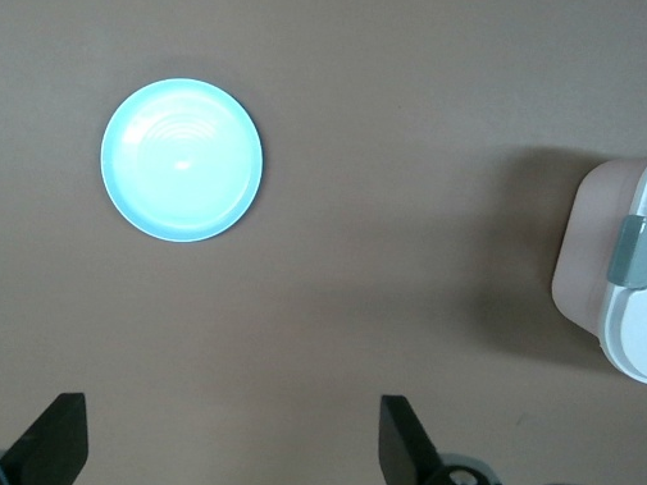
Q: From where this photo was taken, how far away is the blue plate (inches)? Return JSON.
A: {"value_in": 22.6}
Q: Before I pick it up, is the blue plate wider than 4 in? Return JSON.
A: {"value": true}
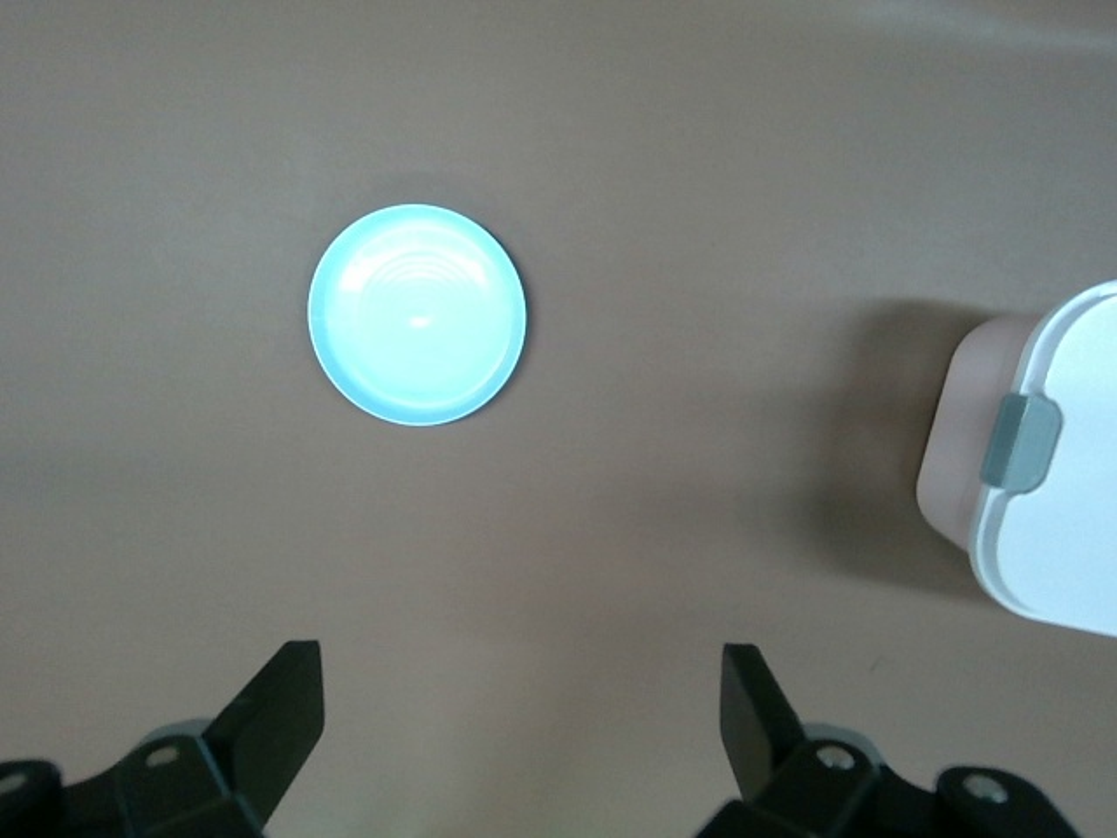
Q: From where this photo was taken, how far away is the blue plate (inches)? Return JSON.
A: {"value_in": 22.8}
